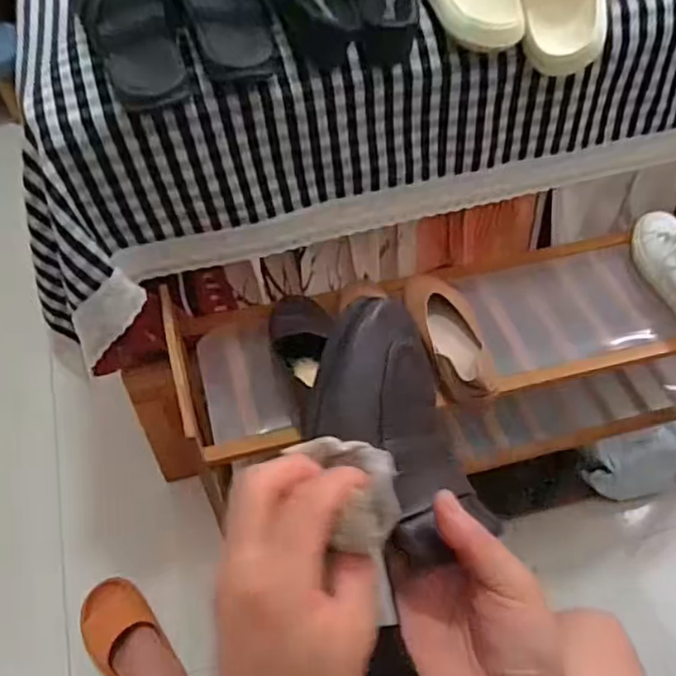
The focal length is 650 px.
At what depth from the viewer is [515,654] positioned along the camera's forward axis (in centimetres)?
26.6

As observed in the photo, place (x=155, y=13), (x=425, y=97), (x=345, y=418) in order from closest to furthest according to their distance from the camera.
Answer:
(x=345, y=418), (x=155, y=13), (x=425, y=97)

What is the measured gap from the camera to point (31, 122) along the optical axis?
0.763m

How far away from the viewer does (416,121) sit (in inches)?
33.82

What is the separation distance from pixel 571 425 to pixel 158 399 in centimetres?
65.0

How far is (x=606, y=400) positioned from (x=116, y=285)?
757 mm

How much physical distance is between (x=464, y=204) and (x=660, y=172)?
13.24 inches

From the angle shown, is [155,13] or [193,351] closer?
[155,13]

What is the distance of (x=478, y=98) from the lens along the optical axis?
2.831ft

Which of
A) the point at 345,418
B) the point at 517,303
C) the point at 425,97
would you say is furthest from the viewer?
the point at 517,303

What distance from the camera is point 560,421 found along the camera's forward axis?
1015 mm

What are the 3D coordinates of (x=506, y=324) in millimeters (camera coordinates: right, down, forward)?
(233, -10, 902)

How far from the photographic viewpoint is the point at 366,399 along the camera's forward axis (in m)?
0.322

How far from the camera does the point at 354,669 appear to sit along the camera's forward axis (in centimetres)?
25.3

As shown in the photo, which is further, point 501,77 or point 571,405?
point 571,405

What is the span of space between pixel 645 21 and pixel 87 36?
666mm

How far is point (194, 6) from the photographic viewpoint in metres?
0.767

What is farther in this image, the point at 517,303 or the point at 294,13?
the point at 517,303

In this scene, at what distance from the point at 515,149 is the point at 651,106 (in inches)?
7.90

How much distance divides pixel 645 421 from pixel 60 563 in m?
1.050

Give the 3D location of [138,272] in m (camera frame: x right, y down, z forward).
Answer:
(-0.256, -0.075, 0.874)

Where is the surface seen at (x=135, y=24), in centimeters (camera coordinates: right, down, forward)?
(-20.9, -31.7, 75.2)

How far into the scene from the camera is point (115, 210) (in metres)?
0.812
